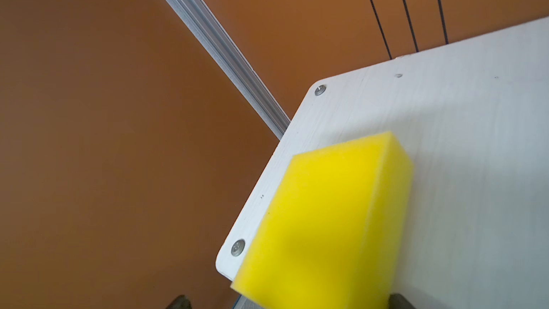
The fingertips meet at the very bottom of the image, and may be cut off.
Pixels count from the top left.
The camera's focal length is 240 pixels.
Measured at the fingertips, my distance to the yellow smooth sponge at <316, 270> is 1.8 centimetres.
